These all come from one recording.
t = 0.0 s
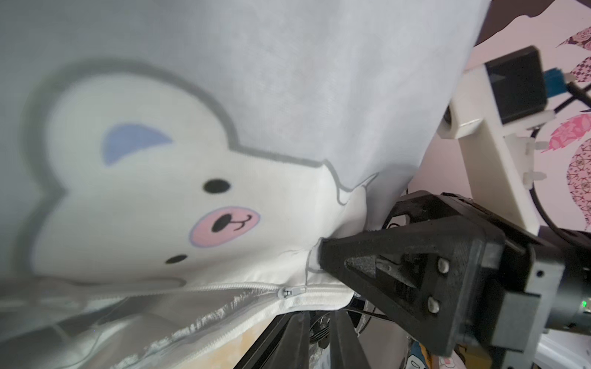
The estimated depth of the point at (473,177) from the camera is 14.4 cm.
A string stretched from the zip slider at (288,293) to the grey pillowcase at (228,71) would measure 11.6 cm.
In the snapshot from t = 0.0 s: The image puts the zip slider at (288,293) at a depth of 13.6 cm.
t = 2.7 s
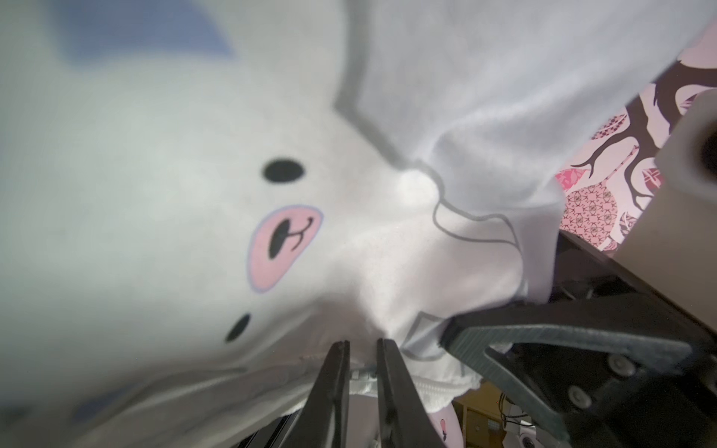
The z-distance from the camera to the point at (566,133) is 6.0 cm.
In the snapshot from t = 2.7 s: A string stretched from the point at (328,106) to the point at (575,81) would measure 5.3 cm.
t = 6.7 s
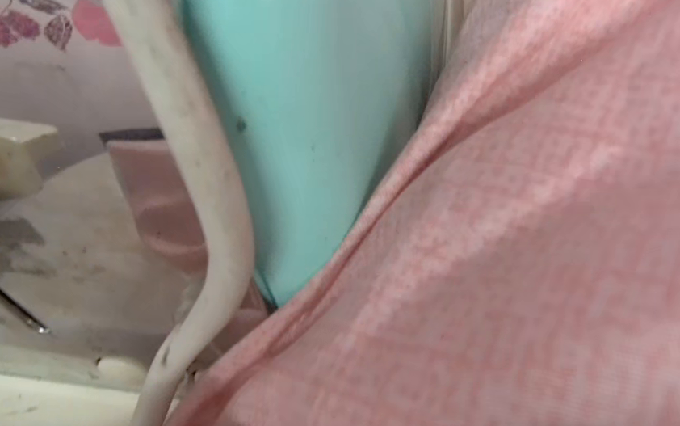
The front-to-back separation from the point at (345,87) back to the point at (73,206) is 2.1 cm.
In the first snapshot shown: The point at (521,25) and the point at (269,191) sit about 53.6 cm from each other.
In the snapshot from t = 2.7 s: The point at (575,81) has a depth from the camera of 5.3 cm.
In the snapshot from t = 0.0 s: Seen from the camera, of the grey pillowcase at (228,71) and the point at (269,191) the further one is the point at (269,191).
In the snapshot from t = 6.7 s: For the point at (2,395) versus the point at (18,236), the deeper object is the point at (2,395).
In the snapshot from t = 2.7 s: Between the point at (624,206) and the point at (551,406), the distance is 51.6 cm.
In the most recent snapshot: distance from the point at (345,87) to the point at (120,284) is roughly 7.3 cm
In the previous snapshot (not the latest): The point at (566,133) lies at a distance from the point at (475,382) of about 10.8 cm.
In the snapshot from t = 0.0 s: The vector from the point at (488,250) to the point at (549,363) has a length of 32.3 cm.
